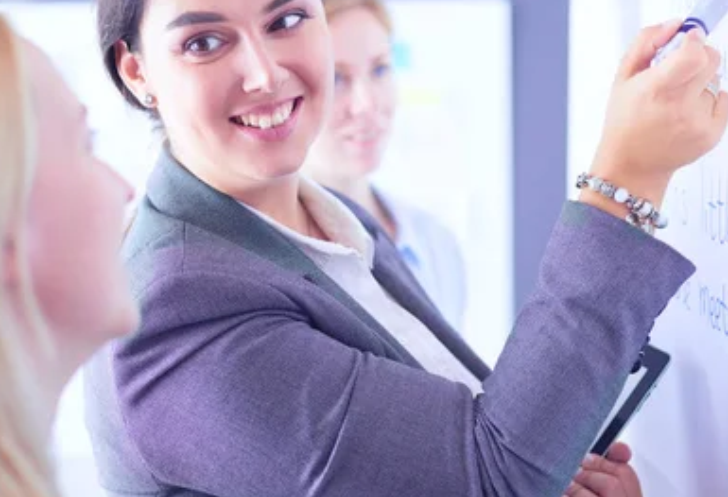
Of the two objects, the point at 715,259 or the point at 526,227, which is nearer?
the point at 715,259

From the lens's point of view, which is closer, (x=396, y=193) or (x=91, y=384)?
(x=91, y=384)

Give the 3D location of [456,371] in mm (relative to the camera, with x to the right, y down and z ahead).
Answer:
(87, 115, 1137)

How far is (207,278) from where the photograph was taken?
963mm

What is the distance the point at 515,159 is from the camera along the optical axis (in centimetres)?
304

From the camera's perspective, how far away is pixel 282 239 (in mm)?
1077

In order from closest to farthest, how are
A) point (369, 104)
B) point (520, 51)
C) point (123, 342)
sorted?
point (123, 342) < point (369, 104) < point (520, 51)

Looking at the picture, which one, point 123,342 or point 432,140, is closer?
point 123,342

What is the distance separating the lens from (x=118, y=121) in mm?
3099

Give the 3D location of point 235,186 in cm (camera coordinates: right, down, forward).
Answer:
(-12, -6, 111)

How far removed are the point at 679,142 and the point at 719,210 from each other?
0.62 ft

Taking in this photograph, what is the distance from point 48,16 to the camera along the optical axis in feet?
9.97

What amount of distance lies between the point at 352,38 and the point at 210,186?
1088 mm

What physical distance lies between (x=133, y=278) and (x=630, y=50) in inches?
17.8

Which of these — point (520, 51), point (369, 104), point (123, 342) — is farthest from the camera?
point (520, 51)

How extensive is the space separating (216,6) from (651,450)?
716 millimetres

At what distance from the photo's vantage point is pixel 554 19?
2.98 metres

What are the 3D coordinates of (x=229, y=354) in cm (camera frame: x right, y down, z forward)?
(-10, 8, 94)

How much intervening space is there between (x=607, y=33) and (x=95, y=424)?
2.68 ft

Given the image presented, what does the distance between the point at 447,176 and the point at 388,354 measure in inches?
81.0

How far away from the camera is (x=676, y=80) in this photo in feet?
3.05

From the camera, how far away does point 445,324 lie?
1.23 meters

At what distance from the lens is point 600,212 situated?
914 millimetres
